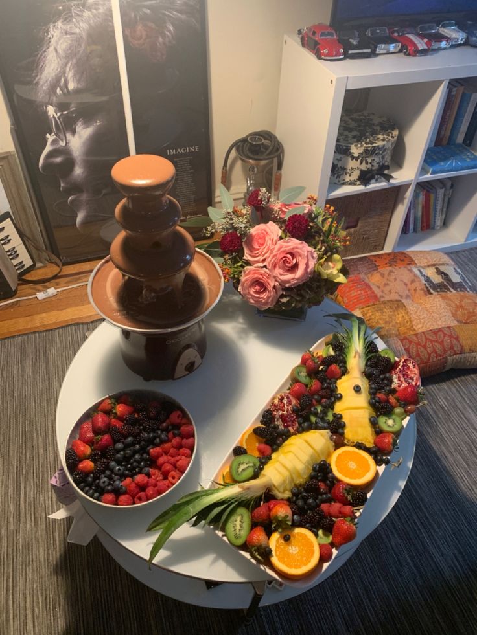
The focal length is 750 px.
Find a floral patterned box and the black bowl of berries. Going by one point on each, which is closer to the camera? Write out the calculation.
Floral patterned box: pixel (363, 148), depth ≈ 206.2 cm
Black bowl of berries: pixel (129, 448), depth ≈ 132.0 cm
Compare the depths: 132.0 < 206.2
Closer: black bowl of berries
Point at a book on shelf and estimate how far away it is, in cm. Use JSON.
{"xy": [446, 113], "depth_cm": 217.5}
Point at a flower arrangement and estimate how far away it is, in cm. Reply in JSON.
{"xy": [279, 249], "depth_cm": 143.4}
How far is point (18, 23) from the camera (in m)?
1.821
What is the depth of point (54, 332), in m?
2.079
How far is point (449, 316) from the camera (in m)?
1.938
